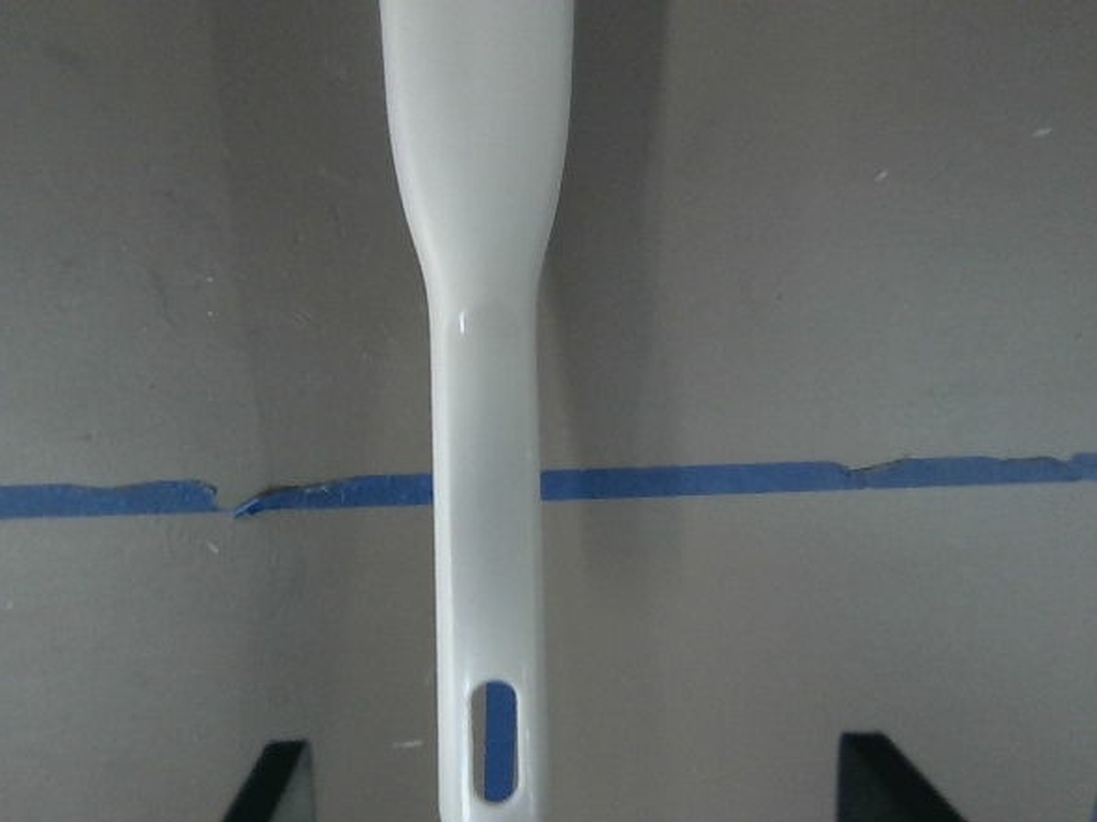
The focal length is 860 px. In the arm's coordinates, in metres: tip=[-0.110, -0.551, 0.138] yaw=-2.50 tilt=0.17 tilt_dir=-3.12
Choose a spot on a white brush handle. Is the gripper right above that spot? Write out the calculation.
White brush handle: at (476, 69)
Where the gripper would land: (545, 688)
Error right in the image ≈ -0.010 m
Error up in the image ≈ 0.129 m
Image right, in the arm's axes = (cos(yaw), sin(yaw)) = (cos(-2.50), sin(-2.50)) = (-0.801, -0.598)
Image up, in the arm's axes = (-sin(yaw), cos(yaw)) = (0.598, -0.801)
Move = error right × image right + error up × image up = -0.010 × (-0.801, -0.598) + 0.129 × (0.598, -0.801) = (0.085, -0.097) m
Goal = tip + move = (-0.110, -0.551) + (0.085, -0.097) = (-0.025, -0.648) m
Distance to move = √(0.085² + (-0.097)²) = 0.129 m
Lined up (within 0.02 m)? 0.129 ≥ 0.02, so no
